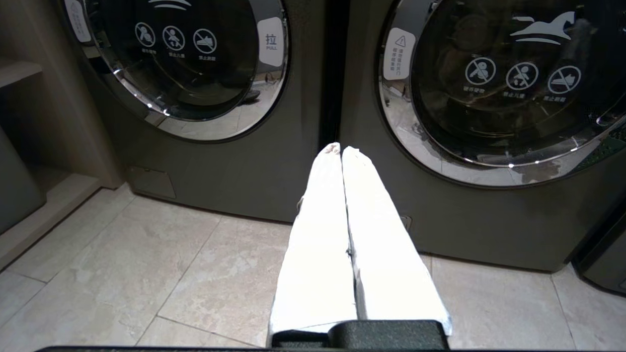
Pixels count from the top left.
How far is the point at [128, 91] away from the point at [152, 16]?
1. 2.0 inches 2. 8.5 inches 3. 4.1 inches
Answer:
2
How far does the point at [405, 85] sit from the point at [15, 120]?
1. 72.8 inches 2. 31.4 inches 3. 47.8 inches 4. 20.6 inches
Answer:
3
what is distance between the point at [85, 60] and the point at [471, 171]
1. 177.9 inches 2. 82.5 inches 3. 38.3 inches
Answer:
3
What depth would a depth sensor at the camera report for the point at [85, 60]?
1. 63.5 inches 2. 32.4 inches
Answer:
2
Where along the depth axis is the point at [405, 85], counting from the camera?
1. 58.4 inches 2. 26.7 inches 3. 12.2 inches 4. 127.8 inches
Answer:
2
camera to the point at [152, 16] distance pls
1. 28.5 inches 2. 17.1 inches 3. 10.3 inches
Answer:
1
How far off is the point at [471, 171] from whoever took this picture?
1. 29.7 inches 2. 50.5 inches 3. 17.4 inches
Answer:
1
what depth is the point at [128, 91] at
1. 68.9 inches 2. 33.2 inches
Answer:
2
